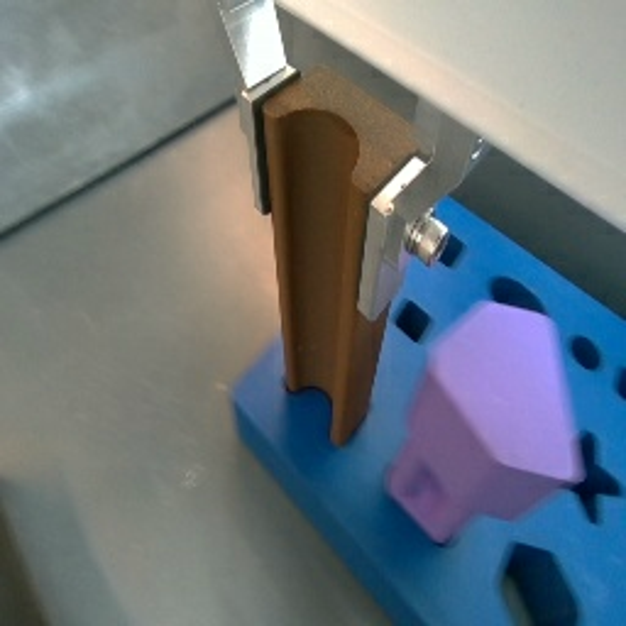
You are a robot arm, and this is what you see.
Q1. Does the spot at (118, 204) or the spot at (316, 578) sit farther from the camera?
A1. The spot at (118, 204) is farther.

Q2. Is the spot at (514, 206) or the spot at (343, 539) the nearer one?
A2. That would be the spot at (343, 539).

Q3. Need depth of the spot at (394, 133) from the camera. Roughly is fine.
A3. The depth is 12 cm.

